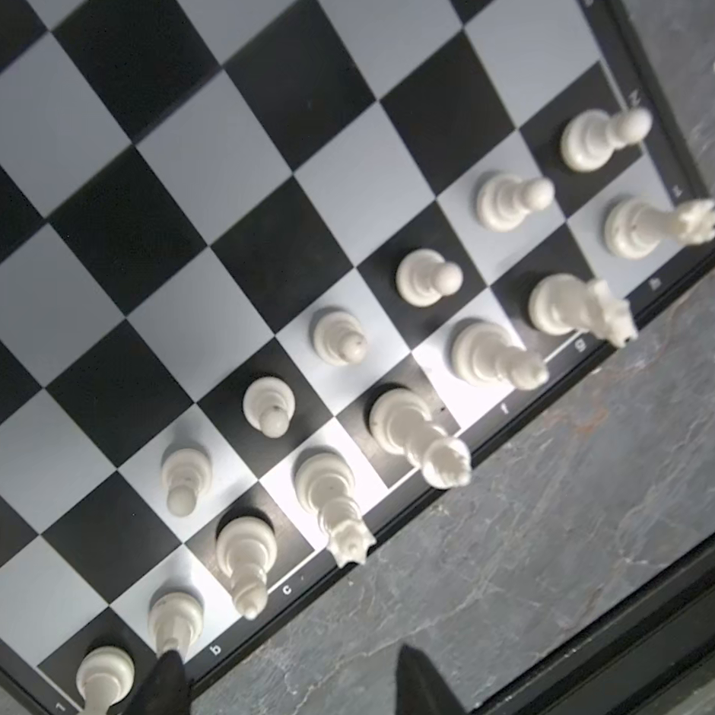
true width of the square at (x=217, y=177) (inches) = 1.2
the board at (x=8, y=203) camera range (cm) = 14.0
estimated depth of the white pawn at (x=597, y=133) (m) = 0.149
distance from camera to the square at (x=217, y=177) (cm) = 14.6
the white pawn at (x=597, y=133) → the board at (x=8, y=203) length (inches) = 6.6
